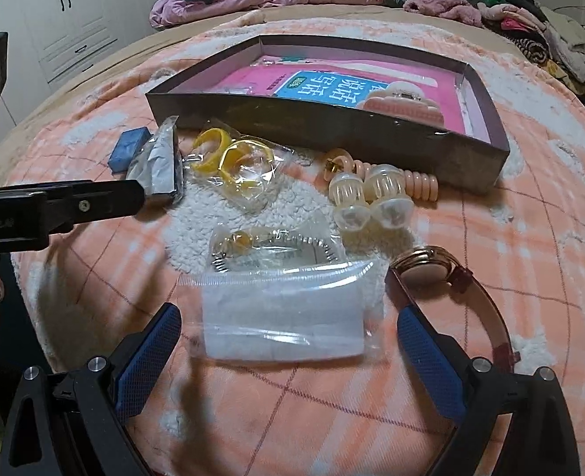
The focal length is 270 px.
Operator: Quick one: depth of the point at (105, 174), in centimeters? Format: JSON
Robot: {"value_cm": 21}
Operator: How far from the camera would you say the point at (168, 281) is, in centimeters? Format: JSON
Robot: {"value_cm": 14}
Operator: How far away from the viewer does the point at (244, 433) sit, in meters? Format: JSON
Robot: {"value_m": 0.10}
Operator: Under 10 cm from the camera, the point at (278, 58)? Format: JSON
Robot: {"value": false}
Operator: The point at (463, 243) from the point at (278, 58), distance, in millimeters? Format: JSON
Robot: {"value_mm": 356}
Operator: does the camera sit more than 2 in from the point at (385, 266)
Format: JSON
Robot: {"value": true}
